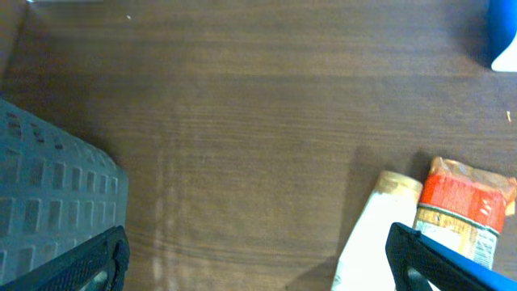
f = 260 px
The gap between the jaw tips and the grey basket @ (63, 182) is about 9 inches.
